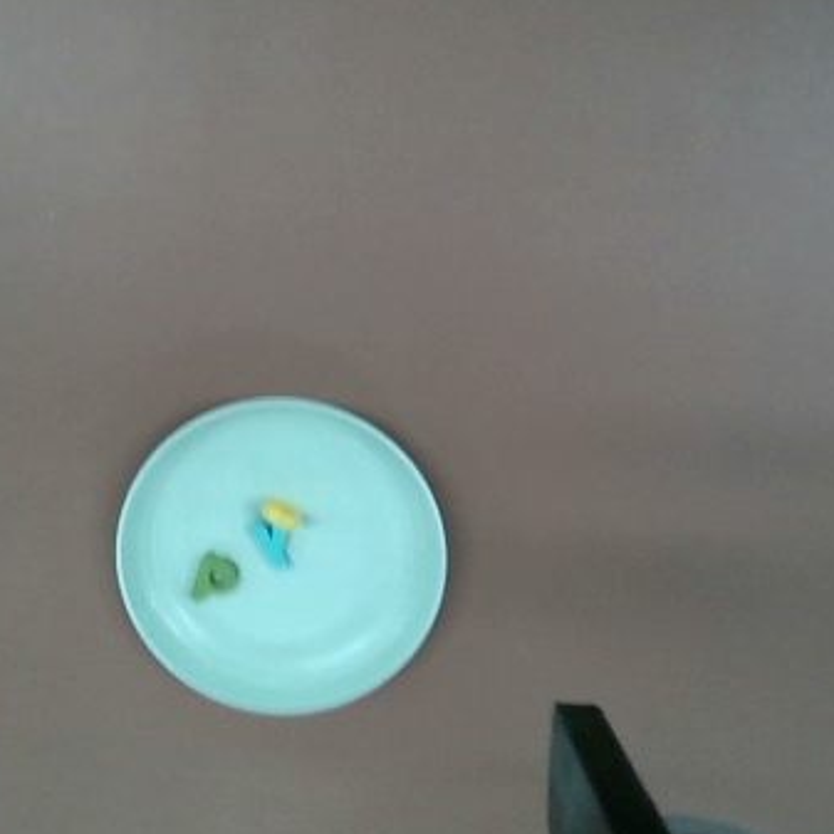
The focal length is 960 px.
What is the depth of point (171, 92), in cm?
55.1
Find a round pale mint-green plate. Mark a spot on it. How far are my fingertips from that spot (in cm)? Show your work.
Where the fingertips would meet: pixel (277, 723), depth ≈ 16.4 cm
Round pale mint-green plate: pixel (303, 637), depth ≈ 60.4 cm
Forward = object depth - fingertip depth = 60.4 - 16.4 = 44.0 cm
Right of the fingertips ≈ -1.3 cm
Down from the fingertips ≈ 10.6 cm
Distance = sqrt(forward^2 + right^2 + down^2) = sqrt(44.0^2 + (-1.3)^2 + 10.6^2) = 45.3 cm
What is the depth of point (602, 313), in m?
0.566
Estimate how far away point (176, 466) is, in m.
0.576
